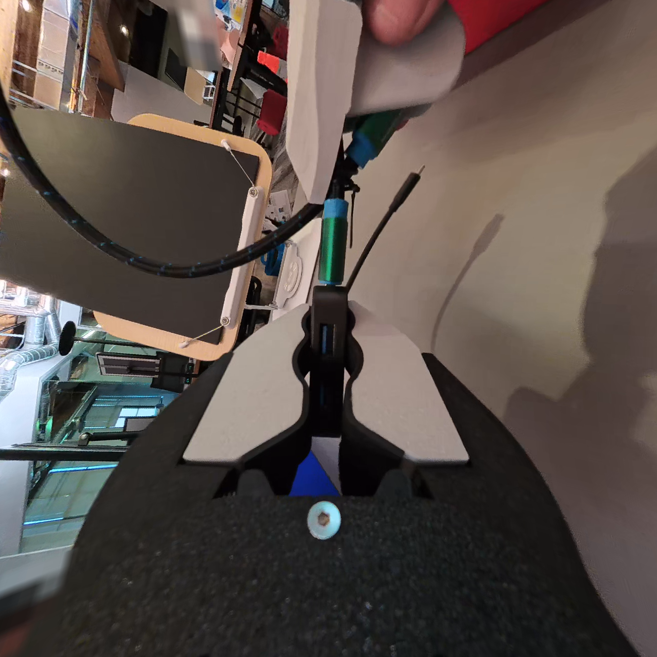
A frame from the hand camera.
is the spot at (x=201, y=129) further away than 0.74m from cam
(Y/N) N
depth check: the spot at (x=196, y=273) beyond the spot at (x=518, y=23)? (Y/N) N
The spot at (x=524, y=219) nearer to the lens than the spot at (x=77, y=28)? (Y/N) Y
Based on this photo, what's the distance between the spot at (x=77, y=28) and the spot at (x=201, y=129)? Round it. 6.15m
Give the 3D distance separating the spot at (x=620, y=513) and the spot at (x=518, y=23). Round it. 0.35m
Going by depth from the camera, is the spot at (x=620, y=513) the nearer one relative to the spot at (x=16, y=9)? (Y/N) Y
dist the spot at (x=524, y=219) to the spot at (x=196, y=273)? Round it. 0.22m
